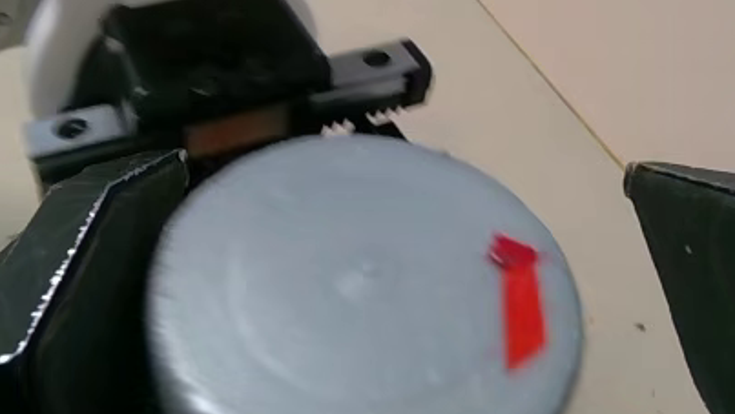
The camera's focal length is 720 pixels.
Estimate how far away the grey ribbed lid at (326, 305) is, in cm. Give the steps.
Real size ≈ 4.5 cm
Edge pixels: (155, 263), (575, 366)
Apparent size = √((575 − 155)² + (366 − 263)²) = 432 px
Distance from the camera = focal length × real size / apparent size = 720 × 4.5 / 432 = 7.5 cm
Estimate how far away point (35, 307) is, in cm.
6.0
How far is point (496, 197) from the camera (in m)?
0.089
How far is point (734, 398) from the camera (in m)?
0.076
